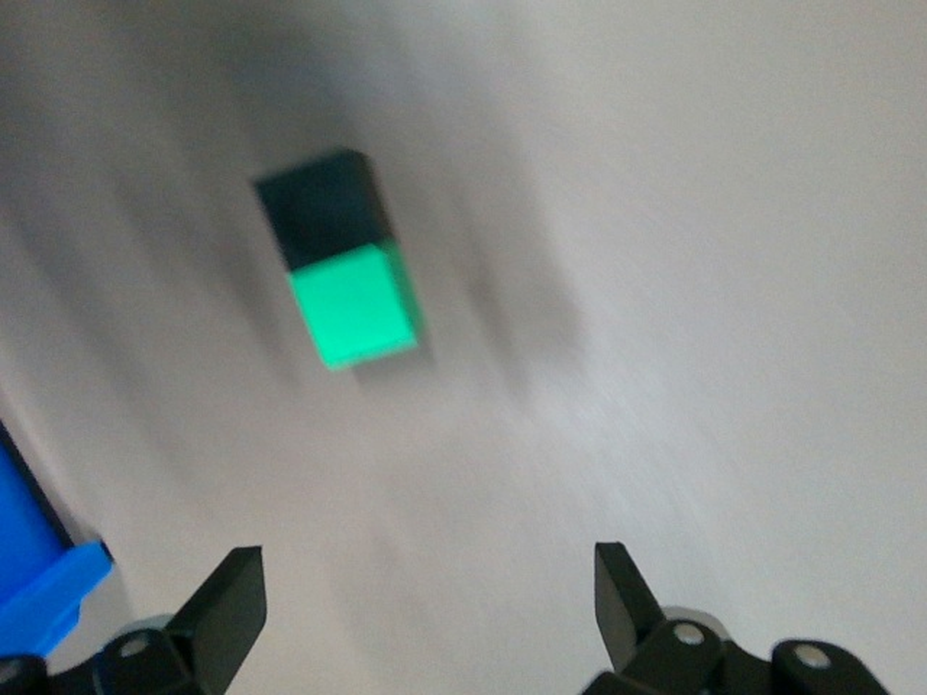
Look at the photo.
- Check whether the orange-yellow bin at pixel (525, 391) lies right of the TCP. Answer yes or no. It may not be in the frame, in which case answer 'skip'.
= skip
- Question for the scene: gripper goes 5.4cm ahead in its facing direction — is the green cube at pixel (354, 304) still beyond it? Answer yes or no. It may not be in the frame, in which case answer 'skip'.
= no
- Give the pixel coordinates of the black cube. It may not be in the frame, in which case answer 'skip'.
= (323, 207)
